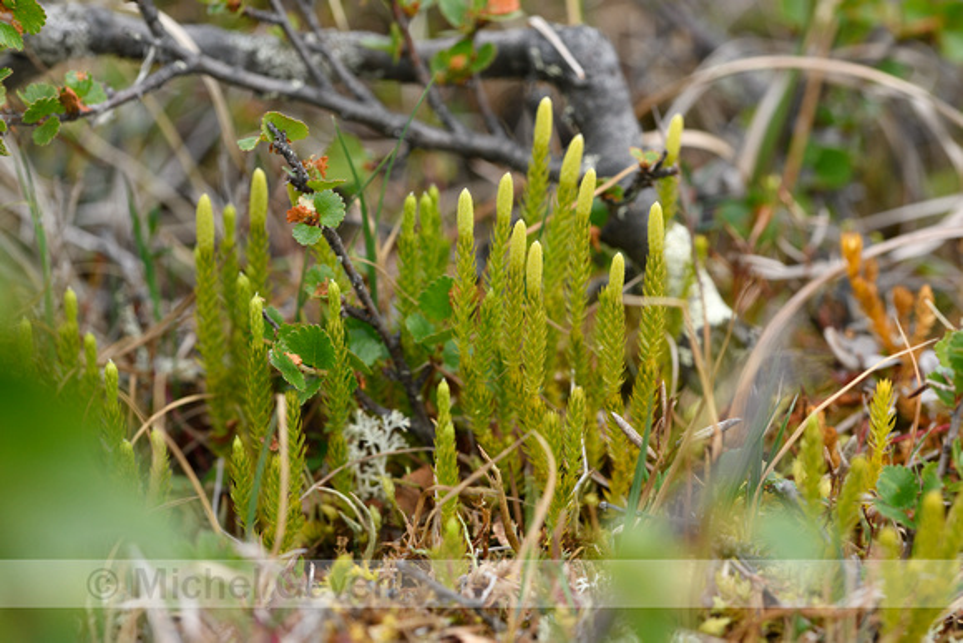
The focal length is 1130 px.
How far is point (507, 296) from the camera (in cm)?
30.6
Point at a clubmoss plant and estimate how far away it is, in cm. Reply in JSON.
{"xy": [562, 245], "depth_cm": 32.8}
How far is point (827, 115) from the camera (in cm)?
52.6
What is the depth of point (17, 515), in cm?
24.7
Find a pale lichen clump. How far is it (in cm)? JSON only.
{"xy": [688, 284], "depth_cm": 36.9}
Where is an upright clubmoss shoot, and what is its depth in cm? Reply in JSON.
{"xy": [651, 336], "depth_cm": 30.8}
